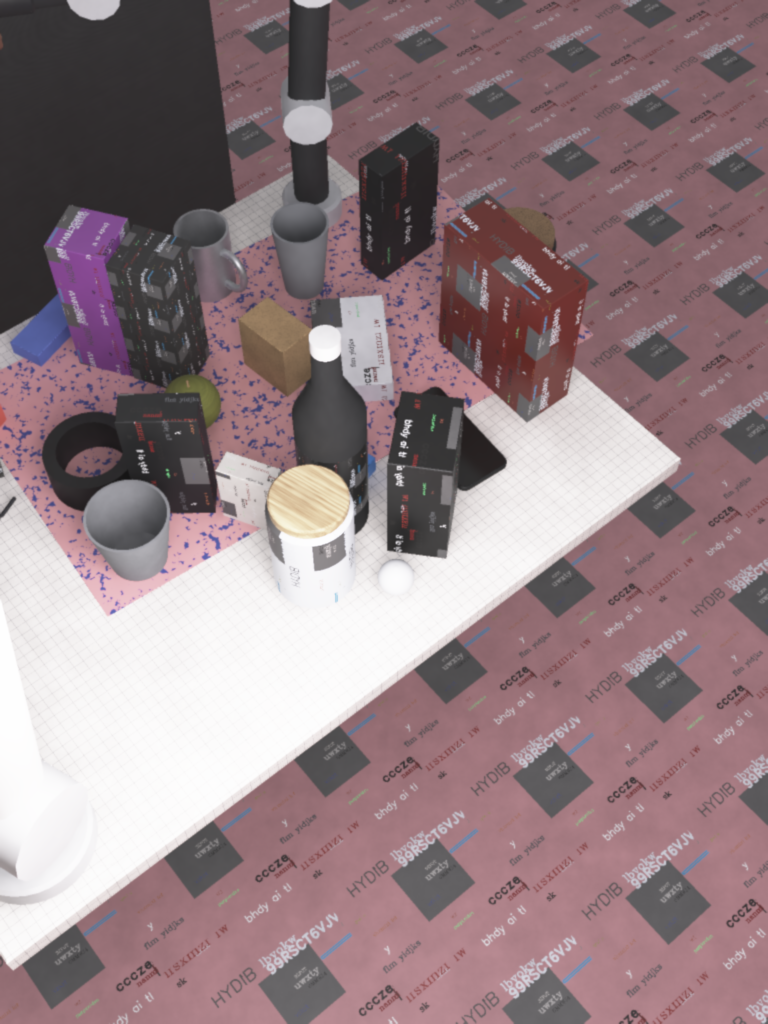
How far is pixel (598, 617) located from the box located at (158, 305)?
a. 1.6 m b. 2.6 m c. 1.0 m
c.
How far is pixel (216, 262) located from pixel (267, 176)?
a. 6.1 m b. 2.0 m c. 3.5 m d. 1.2 m
d.
How far is pixel (309, 789) located from pixel (38, 298)?
a. 2.0 m b. 1.3 m c. 0.9 m d. 0.6 m
c.
How far is pixel (273, 947) located from pixel (168, 810)? No need to be exact.
0.6 m.
